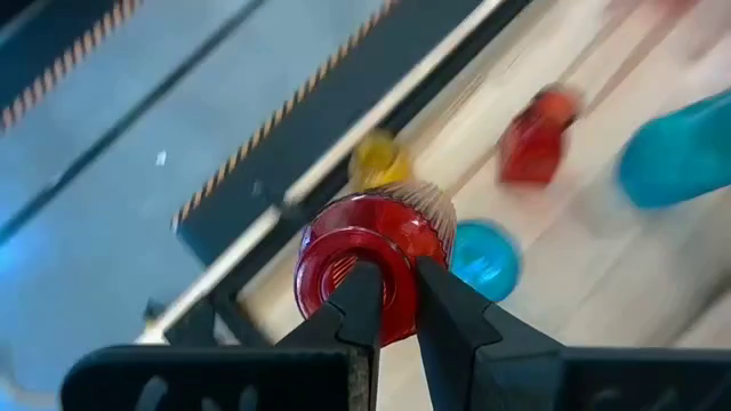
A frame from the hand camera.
Relative to the camera, pixel (160, 299) sits at a depth of 53.6 inches.
The actual distance between pixel (587, 69) and pixel (695, 212) is close to 7.1 inches.
Along the optical axis, pixel (587, 69) is offset behind pixel (468, 300) by 12.9 inches.
The depth at pixel (416, 283) is 3.8 inches.
The depth of pixel (660, 152) is 11.1 inches.
